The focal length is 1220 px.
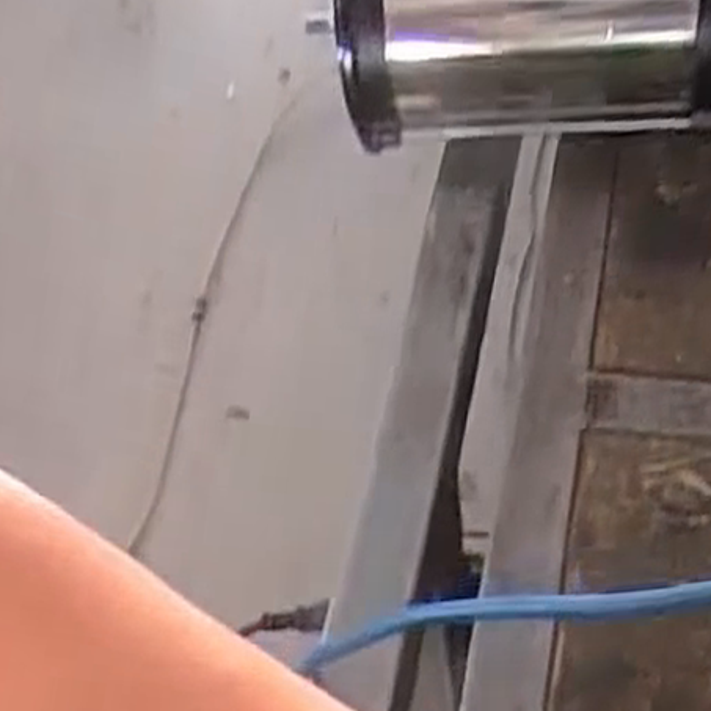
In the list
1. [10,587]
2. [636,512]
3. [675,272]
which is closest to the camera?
[10,587]

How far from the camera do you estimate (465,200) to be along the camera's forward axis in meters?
0.718

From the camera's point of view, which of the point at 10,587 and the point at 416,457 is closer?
the point at 10,587

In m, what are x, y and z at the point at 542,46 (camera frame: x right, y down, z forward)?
(0.104, -0.171, 0.681)

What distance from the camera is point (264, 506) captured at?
207.9cm

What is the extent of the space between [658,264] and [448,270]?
115 millimetres

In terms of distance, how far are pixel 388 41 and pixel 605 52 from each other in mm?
120

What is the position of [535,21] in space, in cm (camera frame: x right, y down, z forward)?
(9.9, -18.2, 67.3)

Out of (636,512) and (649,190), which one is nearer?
(636,512)

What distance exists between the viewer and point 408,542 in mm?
566

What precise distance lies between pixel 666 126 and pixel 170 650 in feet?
1.582

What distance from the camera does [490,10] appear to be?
26.42 inches

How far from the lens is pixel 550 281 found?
64.1 centimetres

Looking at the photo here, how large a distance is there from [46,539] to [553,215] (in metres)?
0.422

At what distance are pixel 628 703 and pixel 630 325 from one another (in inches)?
8.02

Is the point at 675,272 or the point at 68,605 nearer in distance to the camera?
the point at 68,605

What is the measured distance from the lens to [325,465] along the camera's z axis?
6.645 feet

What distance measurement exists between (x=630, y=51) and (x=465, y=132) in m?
0.103

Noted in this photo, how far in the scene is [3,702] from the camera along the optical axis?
29.1 centimetres

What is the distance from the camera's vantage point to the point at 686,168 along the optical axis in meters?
0.678

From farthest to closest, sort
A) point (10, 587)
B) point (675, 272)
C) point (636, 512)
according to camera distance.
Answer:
point (675, 272) → point (636, 512) → point (10, 587)

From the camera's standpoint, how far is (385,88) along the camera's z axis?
0.705 meters

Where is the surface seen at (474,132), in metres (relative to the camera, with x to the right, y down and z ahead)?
(0.069, -0.128, 0.711)
